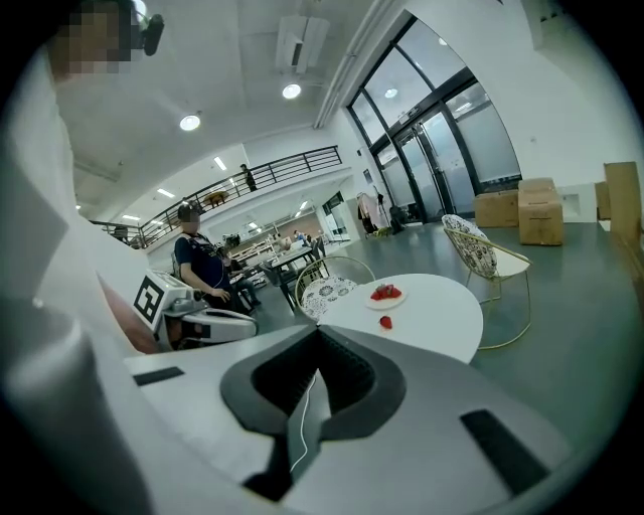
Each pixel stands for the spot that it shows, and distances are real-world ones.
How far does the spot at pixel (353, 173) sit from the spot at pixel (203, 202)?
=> about 516 centimetres
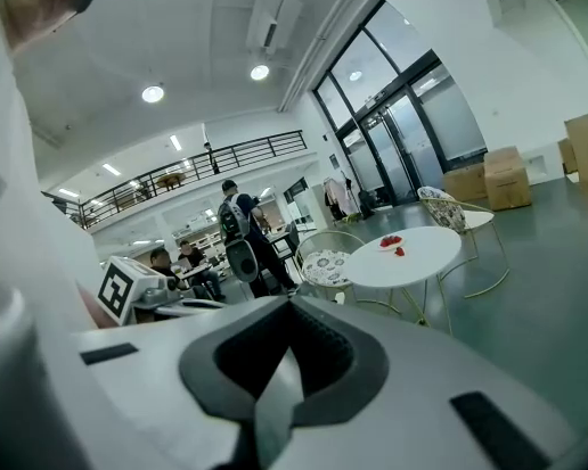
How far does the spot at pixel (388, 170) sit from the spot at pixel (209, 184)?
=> about 486 centimetres
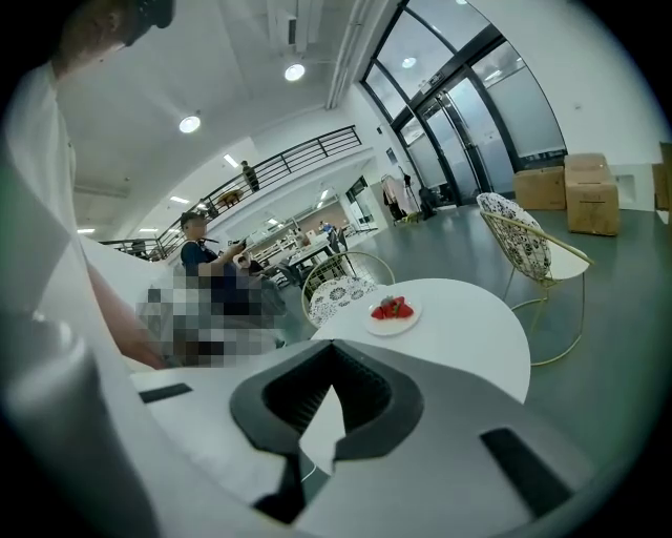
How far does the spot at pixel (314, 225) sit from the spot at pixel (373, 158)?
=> about 299 centimetres
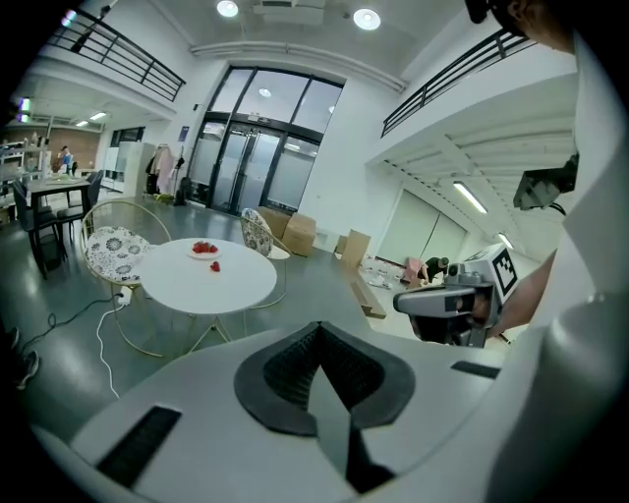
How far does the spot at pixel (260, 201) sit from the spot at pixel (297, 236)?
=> about 185 centimetres
